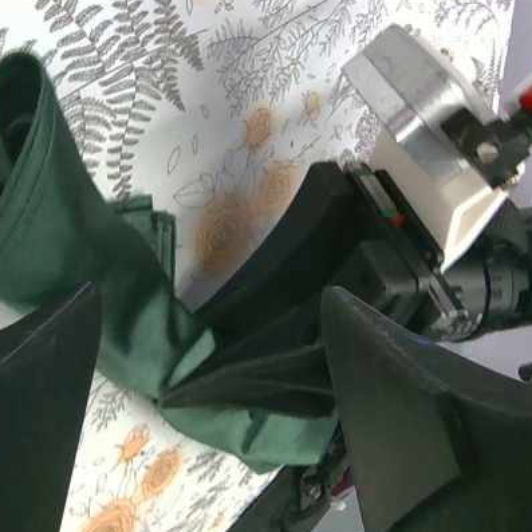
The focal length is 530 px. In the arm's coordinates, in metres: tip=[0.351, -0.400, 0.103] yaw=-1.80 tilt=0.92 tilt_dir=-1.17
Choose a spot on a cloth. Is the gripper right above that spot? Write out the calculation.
Cloth: at (32, 228)
Where the gripper would land: (99, 244)
Error right in the image ≈ -0.024 m
Error up in the image ≈ 0.013 m
Image right, in the arm's axes = (cos(yaw), sin(yaw)) = (cos(-1.80), sin(-1.80)) = (-0.227, -0.974)
Image up, in the arm's axes = (-sin(yaw), cos(yaw)) = (0.974, -0.227)
Move = error right * image right + error up * image up = -0.024 * (-0.227, -0.974) + 0.013 * (0.974, -0.227) = (0.018, 0.020) m
New position = tip + move = (0.351, -0.400) + (0.018, 0.020) = (0.369, -0.380) m
Distance to move = sqrt(0.018^2 + 0.020^2) = 0.027 m
Lined up (within 0.02 m)? 0.027 >= 0.02, so no
